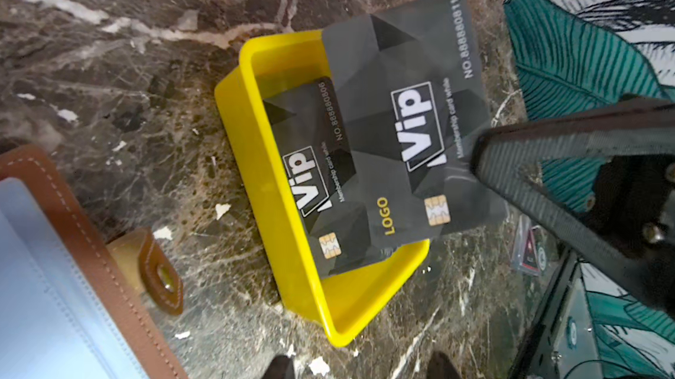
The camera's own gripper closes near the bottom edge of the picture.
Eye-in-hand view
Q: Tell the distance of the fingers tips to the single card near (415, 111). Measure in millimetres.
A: 88 mm
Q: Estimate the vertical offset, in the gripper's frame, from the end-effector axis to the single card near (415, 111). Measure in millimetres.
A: up: 31 mm
